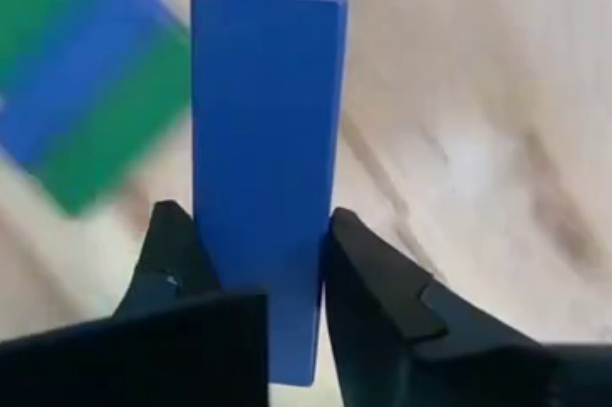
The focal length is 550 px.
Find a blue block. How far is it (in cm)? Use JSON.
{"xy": [269, 30], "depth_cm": 8.1}
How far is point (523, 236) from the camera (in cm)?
17.1
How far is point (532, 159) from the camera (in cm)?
16.4
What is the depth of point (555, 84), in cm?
15.7
